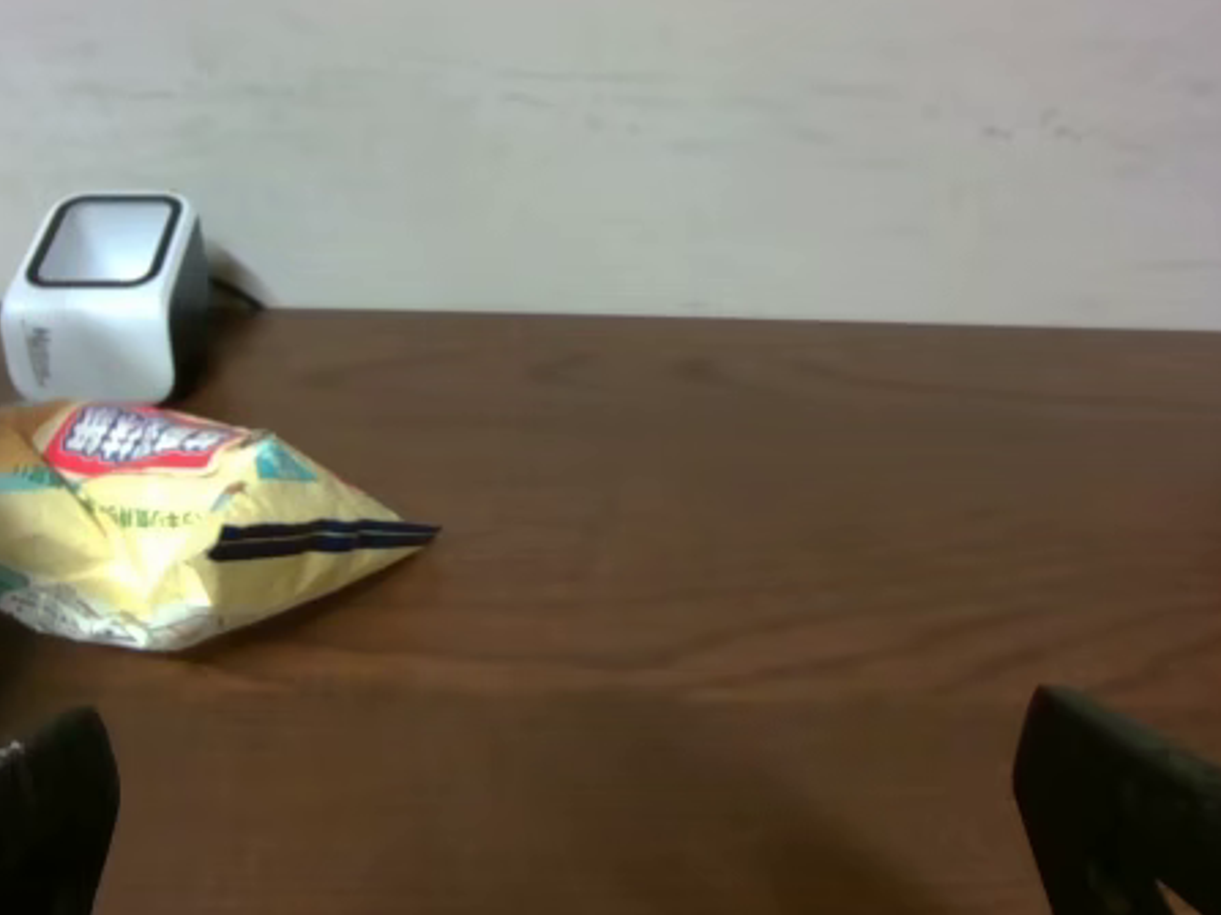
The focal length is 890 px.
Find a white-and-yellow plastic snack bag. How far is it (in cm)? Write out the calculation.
Position in the image: (140, 525)
Opposite edges: (102, 640), (141, 408)
Size in the image = sqrt((141 - 102)^2 + (640 - 408)^2) = 235 px
Physical size: about 9.4 cm
Distance = focal length * physical size / size in the image = 890 * 9.4 / 235 = 35.6 cm
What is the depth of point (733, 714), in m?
0.32
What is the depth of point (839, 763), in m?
0.30
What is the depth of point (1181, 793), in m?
0.07
